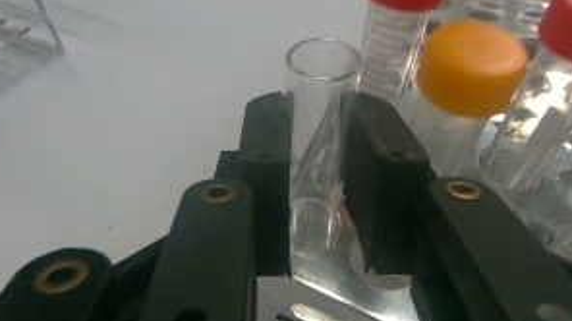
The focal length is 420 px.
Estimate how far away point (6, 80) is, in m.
0.28
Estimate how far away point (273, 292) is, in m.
0.12
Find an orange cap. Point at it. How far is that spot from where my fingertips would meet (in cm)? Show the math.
Where the fingertips would meet: pixel (318, 165), depth ≈ 11.2 cm
Orange cap: pixel (474, 57), depth ≈ 8.4 cm
Forward = object depth − fingertip depth = 8.4 − 11.2 = -2.8 cm
Right of the fingertips ≈ 2.9 cm
Down from the fingertips ≈ -2.4 cm
Straight-line distance = √(forward² + right² + down²) = √((-2.8)² + 2.9² + (-2.4)²) = 4.7 cm
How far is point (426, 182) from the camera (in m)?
0.08
